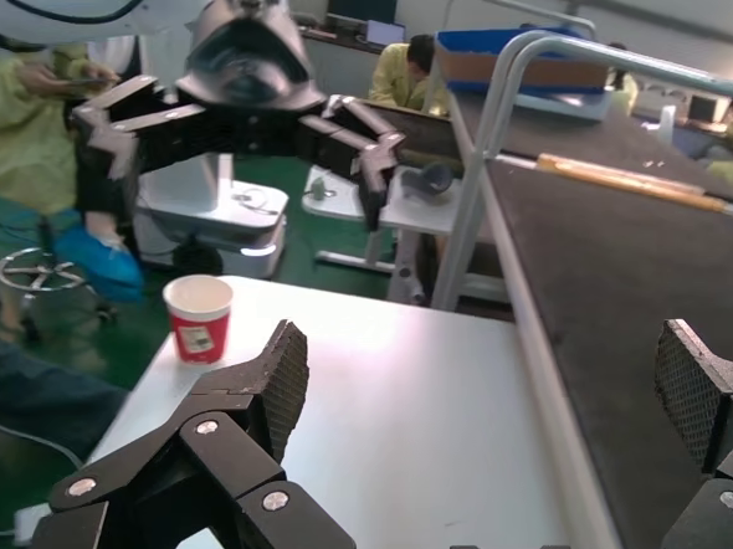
Work out how long the red paper cup at (196,294) is. Reply in plain English.
Answer: Roughly 0.12 m at its longest.
